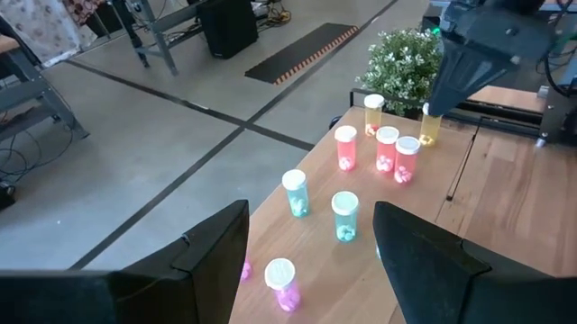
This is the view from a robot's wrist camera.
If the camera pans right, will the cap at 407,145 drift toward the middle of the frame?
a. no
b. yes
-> b
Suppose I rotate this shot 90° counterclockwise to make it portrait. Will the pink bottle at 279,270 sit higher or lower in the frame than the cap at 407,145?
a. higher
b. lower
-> b
